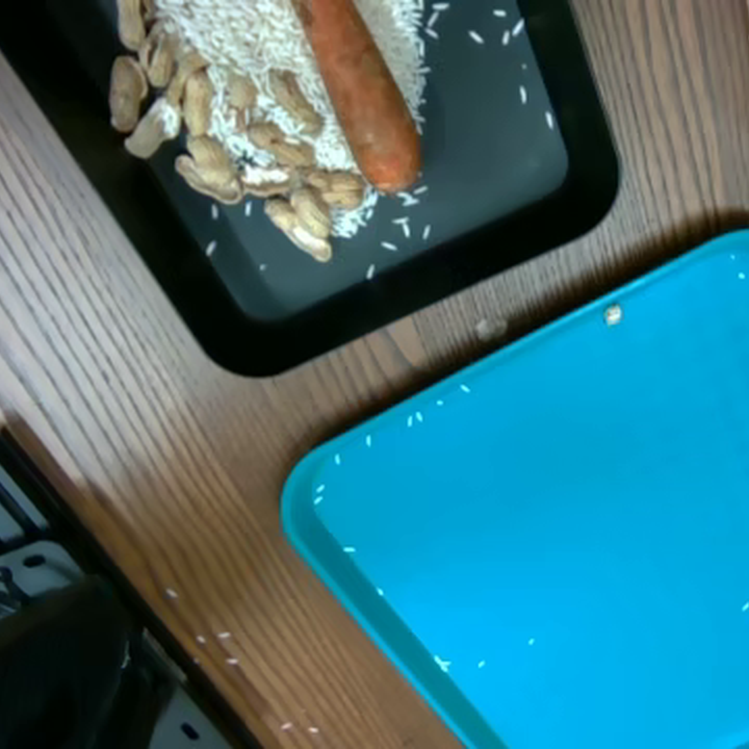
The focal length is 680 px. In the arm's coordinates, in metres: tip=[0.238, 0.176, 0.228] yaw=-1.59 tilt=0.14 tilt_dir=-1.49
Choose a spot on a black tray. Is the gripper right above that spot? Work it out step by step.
Black tray: at (521, 175)
Going straight down, the gripper lands at: (376, 231)
Offset right in the image ≈ 0.065 m
Offset up in the image ≈ 0.023 m
Image right, in the arm's axes = (cos(yaw), sin(yaw)) = (cos(-1.59), sin(-1.59)) = (-0.019, -1.000)
Image up, in the arm's axes = (-sin(yaw), cos(yaw)) = (1.000, -0.019)
Move = offset right × image right + offset up × image up = 0.065 × (-0.019, -1.000) + 0.023 × (1.000, -0.019) = (0.022, -0.065) m
New position = tip + move = (0.238, 0.176) + (0.022, -0.065) = (0.260, 0.111) m
Distance to move = √(0.022² + (-0.065)²) = 0.069 m
Lined up (within 0.02 m)? 0.069 ≥ 0.02, so no
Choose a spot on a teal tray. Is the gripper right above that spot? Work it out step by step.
Teal tray: at (558, 527)
Going straight down, the gripper lands at: (376, 231)
Offset right in the image ≈ 0.099 m
Offset up in the image ≈ -0.174 m
Image right, in the arm's axes = (cos(yaw), sin(yaw)) = (cos(-1.59), sin(-1.59)) = (-0.019, -1.000)
Image up, in the arm's axes = (-sin(yaw), cos(yaw)) = (1.000, -0.019)
Move = offset right × image right + offset up × image up = 0.099 × (-0.019, -1.000) + (-0.174) × (1.000, -0.019) = (-0.176, -0.096) m
New position = tip + move = (0.238, 0.176) + (-0.176, -0.096) = (0.062, 0.080) m
Distance to move = √((-0.176)² + (-0.096)²) = 0.200 m
Lined up (within 0.02 m)? 0.200 ≥ 0.02, so no
